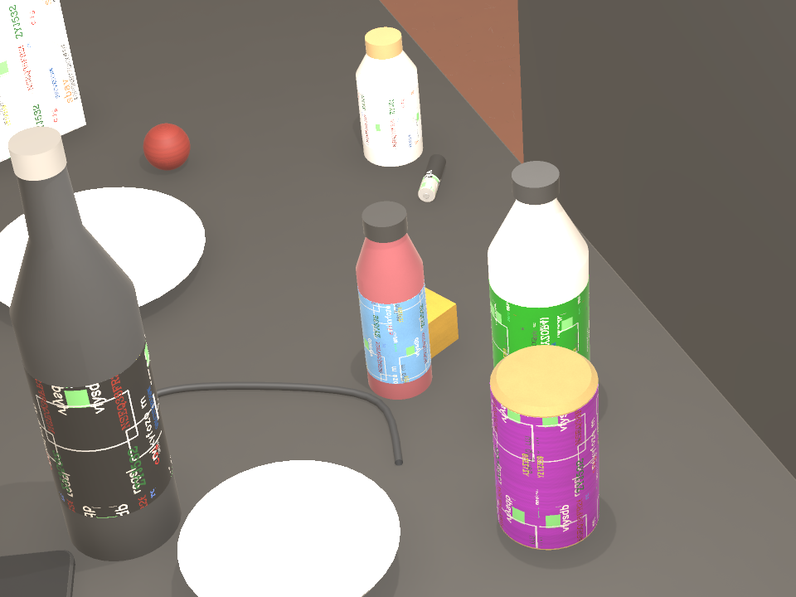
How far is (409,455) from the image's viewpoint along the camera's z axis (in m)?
1.214

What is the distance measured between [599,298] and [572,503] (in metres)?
0.263

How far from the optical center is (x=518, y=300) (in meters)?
1.139

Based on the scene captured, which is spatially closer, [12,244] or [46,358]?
[46,358]

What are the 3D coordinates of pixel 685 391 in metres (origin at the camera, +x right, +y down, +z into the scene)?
(0.201, 0.065, 1.244)

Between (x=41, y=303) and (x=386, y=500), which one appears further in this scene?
(x=386, y=500)

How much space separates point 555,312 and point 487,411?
12.9 centimetres

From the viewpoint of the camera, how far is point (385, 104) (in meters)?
1.456

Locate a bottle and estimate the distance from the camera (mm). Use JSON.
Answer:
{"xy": [88, 368], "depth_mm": 1057}

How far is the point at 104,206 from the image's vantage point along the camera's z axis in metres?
1.457

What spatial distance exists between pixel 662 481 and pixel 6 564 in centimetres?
43.3

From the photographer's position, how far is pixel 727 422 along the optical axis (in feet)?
3.991

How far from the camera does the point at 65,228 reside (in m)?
1.023

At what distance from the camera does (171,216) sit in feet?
4.711

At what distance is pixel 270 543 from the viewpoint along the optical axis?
1153 mm

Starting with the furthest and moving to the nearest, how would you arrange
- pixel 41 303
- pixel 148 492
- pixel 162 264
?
pixel 162 264, pixel 148 492, pixel 41 303

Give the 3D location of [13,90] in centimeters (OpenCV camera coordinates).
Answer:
(-32.8, -17.7, 151.9)

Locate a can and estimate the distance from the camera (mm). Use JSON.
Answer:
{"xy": [546, 446], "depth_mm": 1074}

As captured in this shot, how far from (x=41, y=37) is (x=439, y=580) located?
0.649 metres
